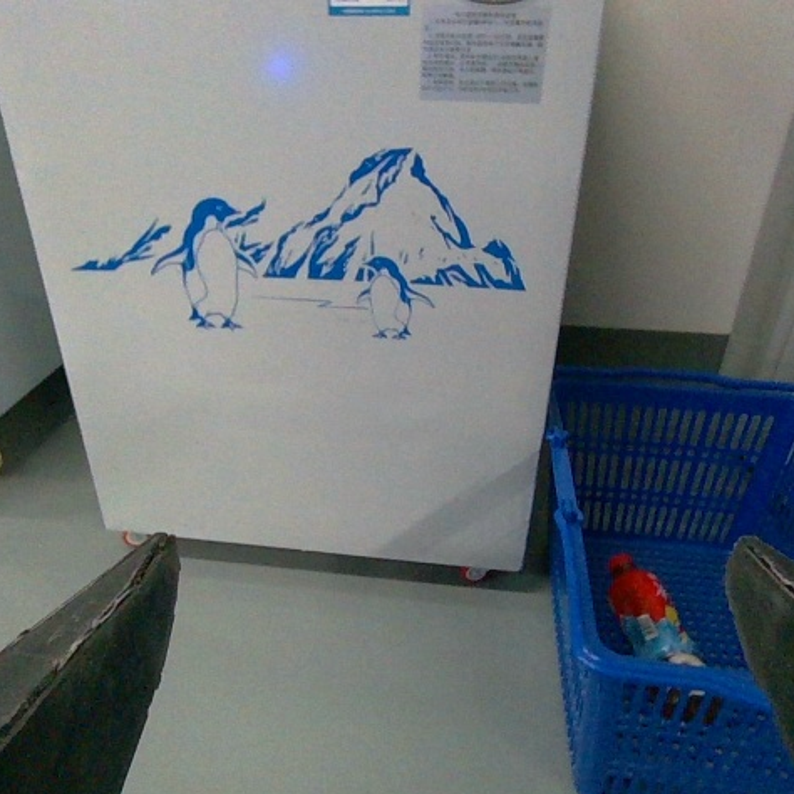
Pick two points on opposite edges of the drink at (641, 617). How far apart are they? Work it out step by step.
Actual size: about 6.2 cm
Endpoints: (622, 627), (672, 603)
Apparent size = sqrt((672 - 622)^2 + (627 - 603)^2) = 55 px
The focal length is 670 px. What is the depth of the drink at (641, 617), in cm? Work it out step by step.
Depth = focal length * actual size / apparent size = 670 * 6.2 / 55 = 75.5 cm
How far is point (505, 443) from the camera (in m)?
0.69
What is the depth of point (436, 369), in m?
0.66
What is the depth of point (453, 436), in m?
0.69
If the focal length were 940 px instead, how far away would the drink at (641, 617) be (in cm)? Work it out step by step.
Depth = focal length * actual size / apparent size = 940 * 6.2 / 55 = 106.0 cm
